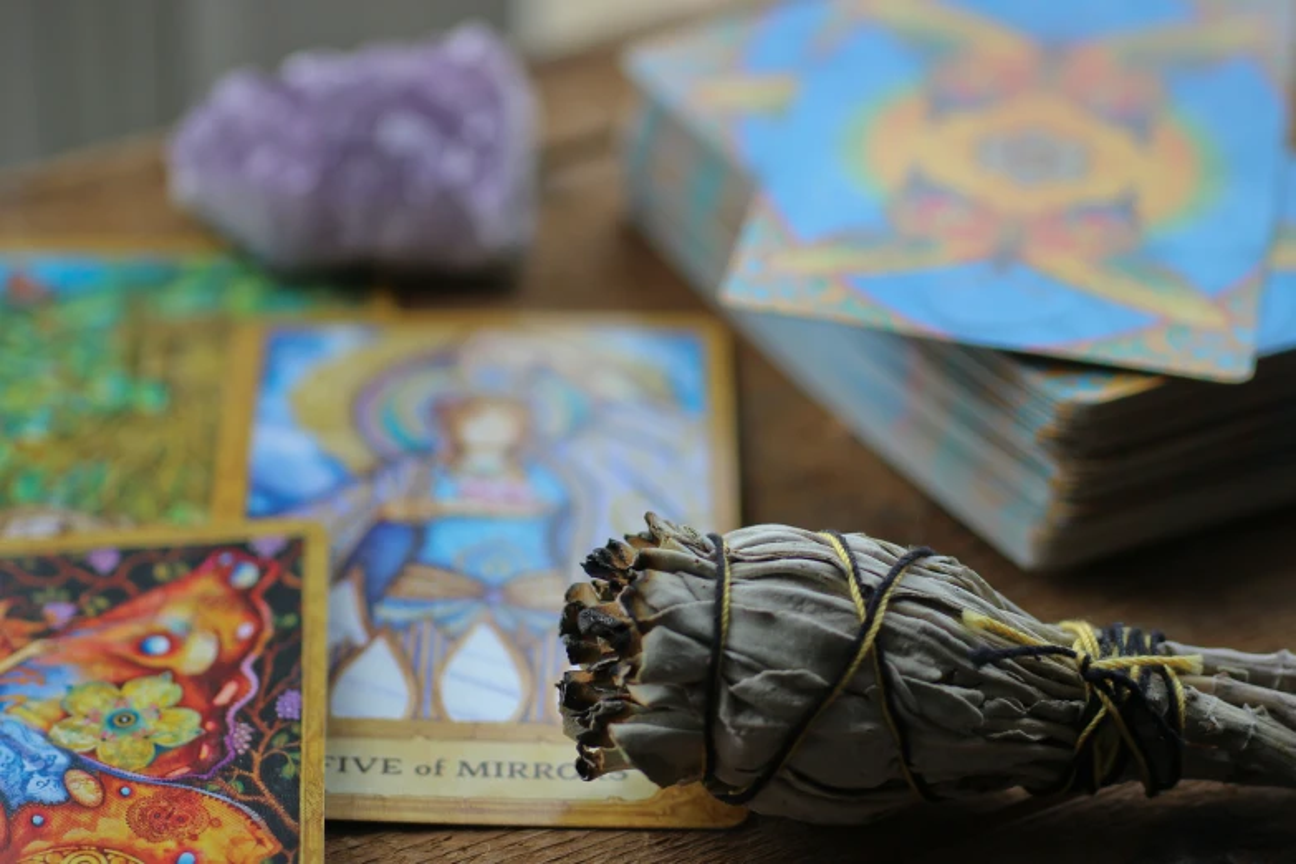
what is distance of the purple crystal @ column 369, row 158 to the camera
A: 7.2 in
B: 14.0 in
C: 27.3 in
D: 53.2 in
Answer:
B
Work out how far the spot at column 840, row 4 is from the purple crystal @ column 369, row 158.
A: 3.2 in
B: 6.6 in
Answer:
A
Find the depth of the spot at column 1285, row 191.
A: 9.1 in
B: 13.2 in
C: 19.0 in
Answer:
B
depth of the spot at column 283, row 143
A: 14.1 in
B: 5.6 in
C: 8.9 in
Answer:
A
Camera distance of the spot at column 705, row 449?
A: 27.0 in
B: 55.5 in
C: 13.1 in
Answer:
C
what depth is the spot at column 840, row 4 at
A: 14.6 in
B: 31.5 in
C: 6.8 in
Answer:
A
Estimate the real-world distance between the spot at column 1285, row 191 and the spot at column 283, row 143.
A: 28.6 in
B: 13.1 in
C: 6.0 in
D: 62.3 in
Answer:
C
